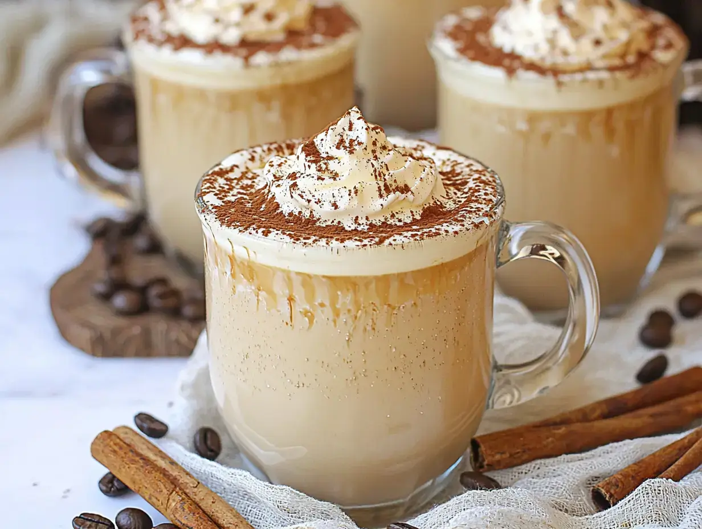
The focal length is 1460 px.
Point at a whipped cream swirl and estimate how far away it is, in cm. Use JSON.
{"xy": [353, 177], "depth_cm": 39.4}
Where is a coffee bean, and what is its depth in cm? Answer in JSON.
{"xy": [478, 482], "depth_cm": 41.4}
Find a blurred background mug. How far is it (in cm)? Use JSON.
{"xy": [194, 121], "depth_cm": 52.3}
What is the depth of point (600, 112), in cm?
48.8
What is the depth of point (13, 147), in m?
0.70
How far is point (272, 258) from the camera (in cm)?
38.0
